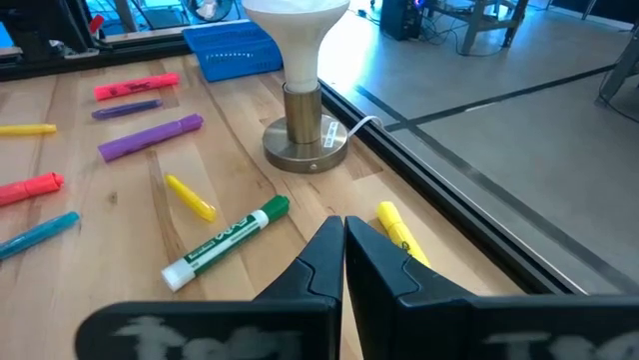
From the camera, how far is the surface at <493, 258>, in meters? 0.268
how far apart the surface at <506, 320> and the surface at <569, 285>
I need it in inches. 10.5
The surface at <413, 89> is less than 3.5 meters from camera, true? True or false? True
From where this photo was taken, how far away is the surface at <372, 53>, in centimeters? 305.0
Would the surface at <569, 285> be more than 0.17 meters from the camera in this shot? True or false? True
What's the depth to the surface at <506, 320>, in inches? 1.4
